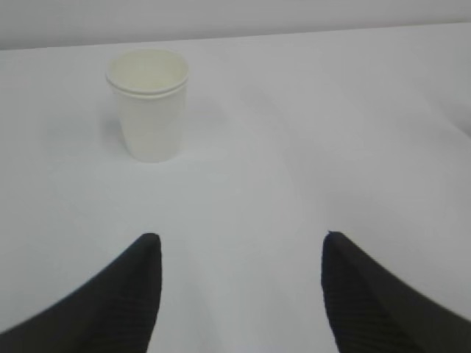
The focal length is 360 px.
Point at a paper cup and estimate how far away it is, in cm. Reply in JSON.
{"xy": [148, 79], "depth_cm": 33.8}
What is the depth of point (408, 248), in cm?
29.4
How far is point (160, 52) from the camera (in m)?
0.33
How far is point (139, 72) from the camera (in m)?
0.33
